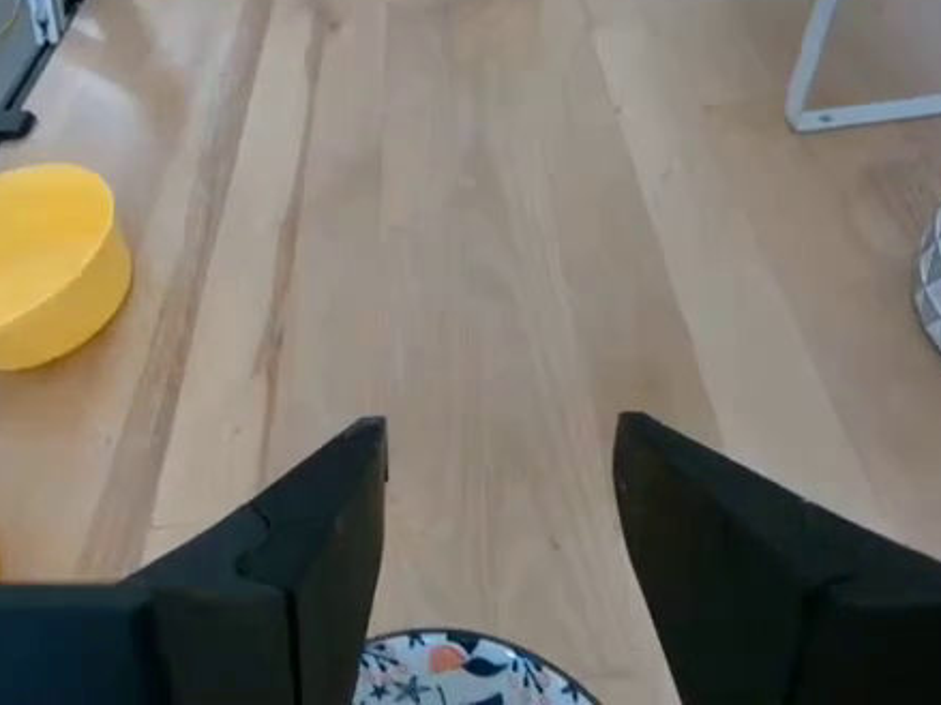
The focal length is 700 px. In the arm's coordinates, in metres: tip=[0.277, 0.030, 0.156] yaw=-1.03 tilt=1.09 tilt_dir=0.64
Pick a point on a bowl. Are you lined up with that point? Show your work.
Bowl: at (3, 283)
Spot straight below the gripper: (535, 643)
Gap right in the picture: about -0.278 m
Gap up in the picture: about 0.211 m
Picture right, in the arm's axes = (cos(yaw), sin(yaw)) = (cos(-1.03), sin(-1.03)) = (0.515, -0.857)
Picture up, in the arm's axes = (-sin(yaw), cos(yaw)) = (0.857, 0.515)
Move = gap right * picture right + gap up * picture up = -0.278 * (0.515, -0.857) + 0.211 * (0.857, 0.515) = (0.038, 0.347) m
Target = tip + move = (0.277, 0.030) + (0.038, 0.347) = (0.315, 0.377) m
Distance to move = sqrt(0.038^2 + 0.347^2) = 0.349 m
Lined up (within 0.02 m)? 0.349 >= 0.02, so no
